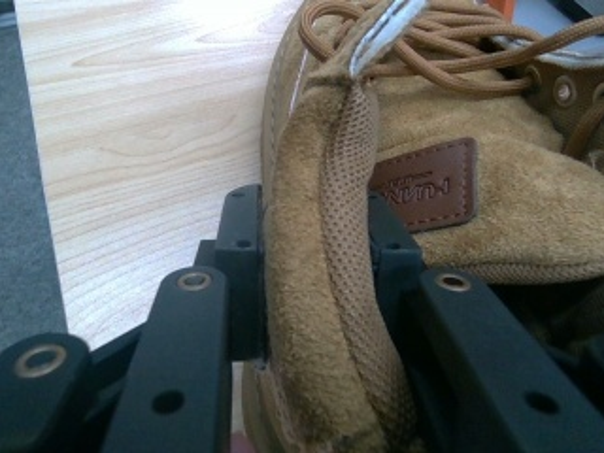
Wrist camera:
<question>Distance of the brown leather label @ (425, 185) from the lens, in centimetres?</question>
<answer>10.3 cm</answer>
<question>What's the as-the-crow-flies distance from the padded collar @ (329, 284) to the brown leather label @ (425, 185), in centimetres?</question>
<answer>4.5 cm</answer>
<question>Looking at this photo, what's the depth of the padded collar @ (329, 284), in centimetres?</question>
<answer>7.3 cm</answer>
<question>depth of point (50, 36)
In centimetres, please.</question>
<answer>23.8 cm</answer>
